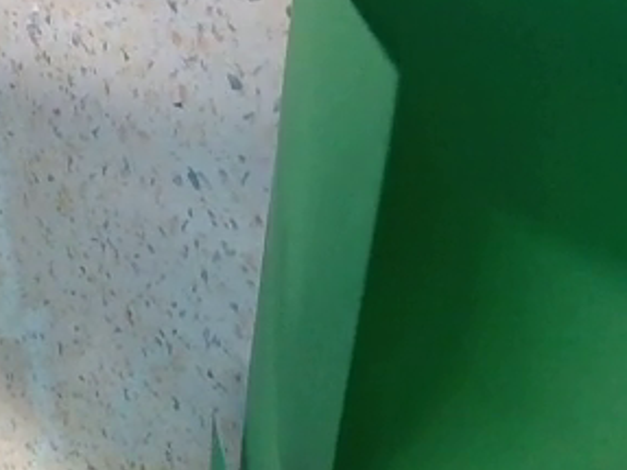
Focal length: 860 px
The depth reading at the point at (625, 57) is 107 millimetres.
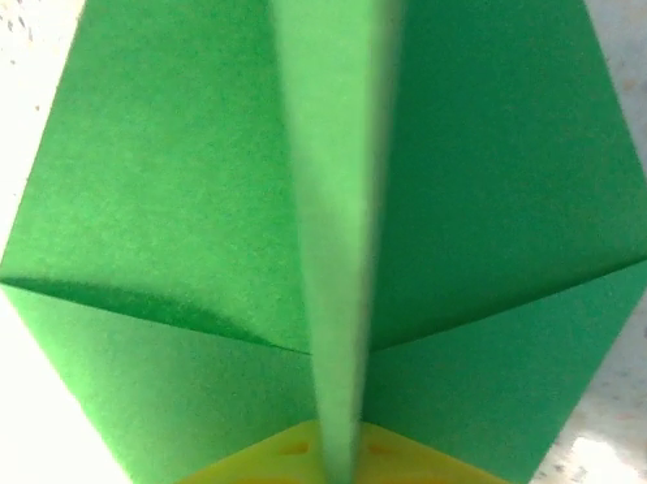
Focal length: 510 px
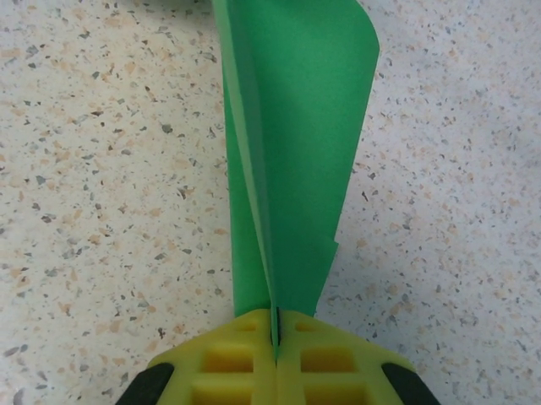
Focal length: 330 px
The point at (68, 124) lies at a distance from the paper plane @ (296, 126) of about 79 millimetres.
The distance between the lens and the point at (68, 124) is 107 millimetres.
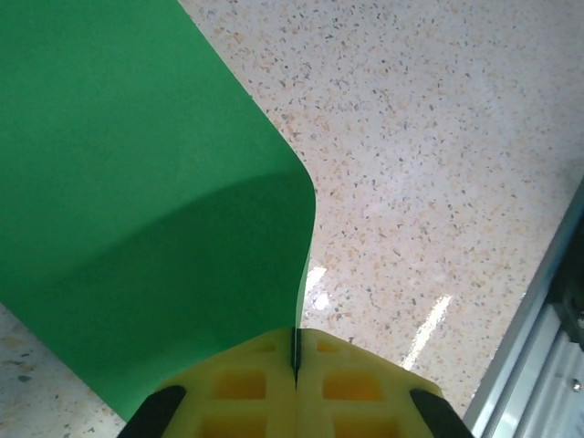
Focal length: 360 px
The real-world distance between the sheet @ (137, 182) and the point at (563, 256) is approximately 329 millimetres.
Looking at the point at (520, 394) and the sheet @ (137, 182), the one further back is the point at (520, 394).
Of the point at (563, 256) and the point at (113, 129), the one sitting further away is the point at (563, 256).
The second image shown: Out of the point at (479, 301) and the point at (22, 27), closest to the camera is the point at (479, 301).
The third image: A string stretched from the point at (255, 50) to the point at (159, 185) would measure 71 millimetres.
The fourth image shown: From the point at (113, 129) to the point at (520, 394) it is 295 millimetres.
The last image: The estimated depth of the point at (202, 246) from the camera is 129 millimetres.
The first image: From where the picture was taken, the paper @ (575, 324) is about 121 millimetres away.
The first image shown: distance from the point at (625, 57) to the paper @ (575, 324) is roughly 36 millimetres
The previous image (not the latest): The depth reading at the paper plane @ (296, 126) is 130 millimetres.
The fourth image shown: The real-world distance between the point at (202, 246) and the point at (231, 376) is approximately 67 millimetres.
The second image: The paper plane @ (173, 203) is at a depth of 73 millimetres.
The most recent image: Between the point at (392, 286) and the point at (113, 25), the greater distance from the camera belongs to the point at (392, 286).
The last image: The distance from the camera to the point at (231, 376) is 69 millimetres.
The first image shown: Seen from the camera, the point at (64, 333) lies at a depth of 247 millimetres.
